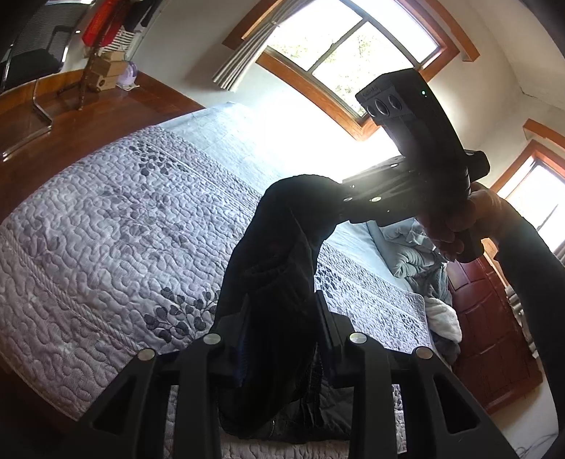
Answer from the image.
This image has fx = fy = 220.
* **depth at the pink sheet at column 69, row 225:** no pink sheet in view
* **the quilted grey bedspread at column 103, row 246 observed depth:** 27cm
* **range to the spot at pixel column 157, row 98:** 171cm
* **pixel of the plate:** not in frame
